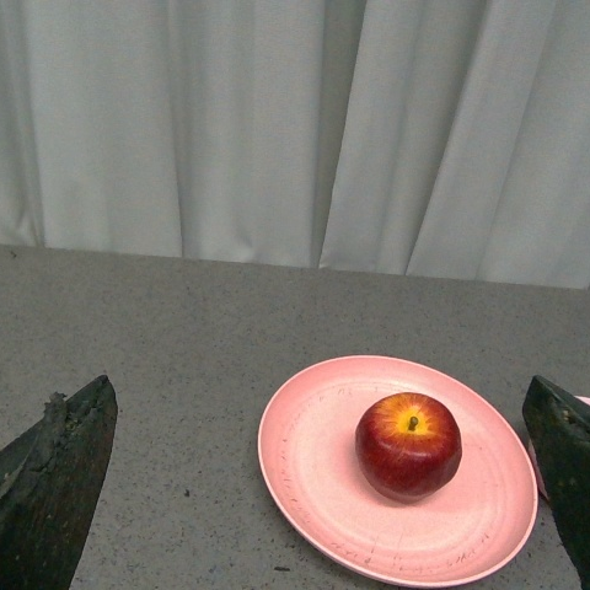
[request] Is it a move to the right to line the TCP up with the plate at pixel (446,540)? Answer in JSON.
[reply] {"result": true}
[request] How far in front of the tool tip does the apple at pixel (408,436) sit along the tool axis, ignoring sideways offset? Give it in mm. A rough figure will do. Answer in JSON.
[reply] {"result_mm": 186}
[request] After a 200 mm push forward along its pointing axis, is the end effector still shy of the plate at pixel (446,540)? Answer in JSON.
[reply] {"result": false}
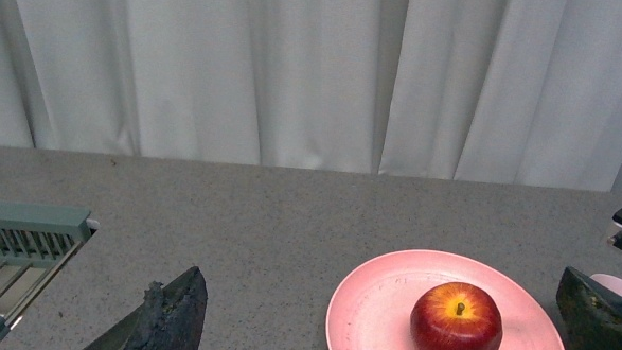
[request] Is it a move to the right to line the TCP up with the apple at pixel (456,319)? Answer in JSON.
[reply] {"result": true}
[request] How far in front of the tool tip does the apple at pixel (456,319) sit along the tool axis, ignoring sideways offset? Give it in mm. A rough figure will do. Answer in JSON.
[reply] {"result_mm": 184}
